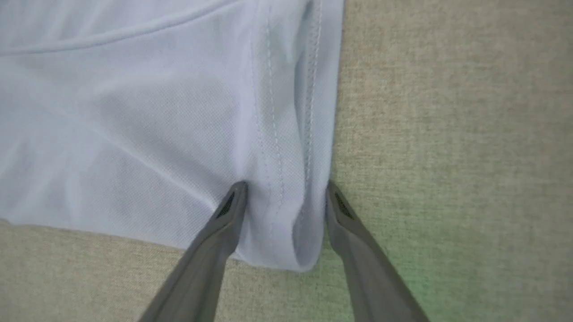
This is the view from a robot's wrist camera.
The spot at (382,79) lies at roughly 9.3 centimetres from the camera.
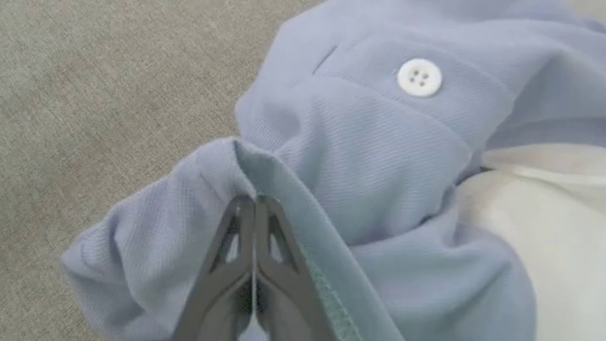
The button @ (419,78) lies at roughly 12.9 centimetres from the camera.
